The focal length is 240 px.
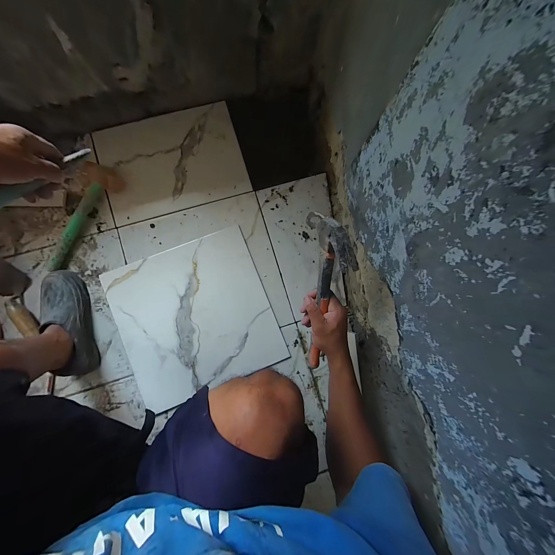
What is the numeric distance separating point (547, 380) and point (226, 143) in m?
0.80

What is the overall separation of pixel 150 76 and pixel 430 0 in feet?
2.02

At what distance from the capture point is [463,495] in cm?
27.7

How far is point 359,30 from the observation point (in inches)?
16.24

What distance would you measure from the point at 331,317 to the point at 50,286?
699 millimetres

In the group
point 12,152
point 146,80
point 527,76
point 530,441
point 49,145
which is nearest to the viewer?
point 527,76

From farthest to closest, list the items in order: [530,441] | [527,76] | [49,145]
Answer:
[49,145], [530,441], [527,76]

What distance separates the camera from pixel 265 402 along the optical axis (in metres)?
0.27

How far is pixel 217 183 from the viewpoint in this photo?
699 mm

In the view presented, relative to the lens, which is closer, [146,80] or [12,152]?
[12,152]

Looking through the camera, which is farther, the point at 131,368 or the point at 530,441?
the point at 131,368

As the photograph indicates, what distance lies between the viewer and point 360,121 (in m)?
0.44

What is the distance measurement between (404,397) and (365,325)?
8.47 inches

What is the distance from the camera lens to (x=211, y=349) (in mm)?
646

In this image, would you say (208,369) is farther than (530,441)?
Yes

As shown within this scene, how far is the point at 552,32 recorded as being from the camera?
0.16 metres

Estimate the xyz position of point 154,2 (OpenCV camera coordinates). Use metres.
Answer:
(-0.238, -0.533, 0.458)

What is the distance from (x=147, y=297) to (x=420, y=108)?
68.9 cm

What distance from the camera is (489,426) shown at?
0.762 feet

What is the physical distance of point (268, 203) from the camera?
0.70m

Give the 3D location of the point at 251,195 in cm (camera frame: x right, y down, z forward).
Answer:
(-7.9, -24.4, 70.1)

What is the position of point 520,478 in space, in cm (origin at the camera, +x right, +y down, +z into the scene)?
(21.3, 17.7, 20.7)

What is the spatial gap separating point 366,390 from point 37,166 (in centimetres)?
67.8
